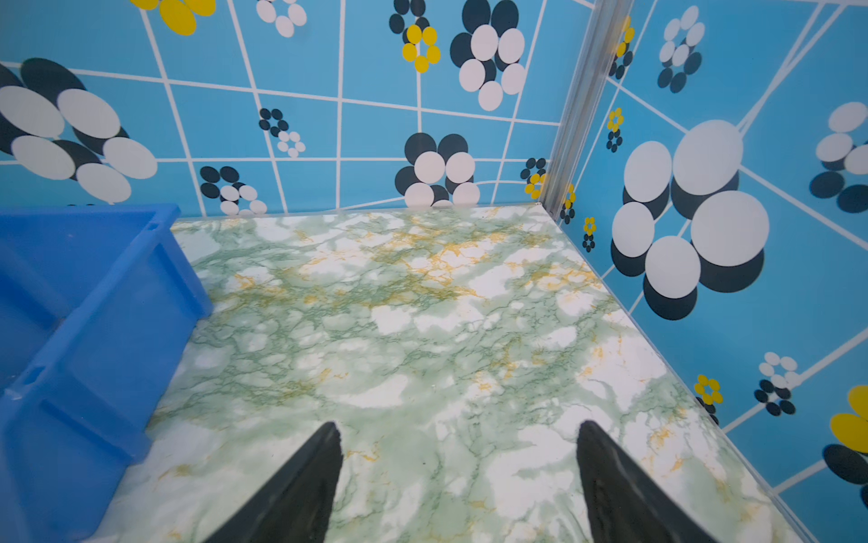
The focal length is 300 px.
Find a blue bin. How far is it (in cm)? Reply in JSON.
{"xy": [104, 298], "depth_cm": 20.9}
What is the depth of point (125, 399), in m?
0.228
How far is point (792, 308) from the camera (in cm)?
28.9
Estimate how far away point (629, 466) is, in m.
0.073
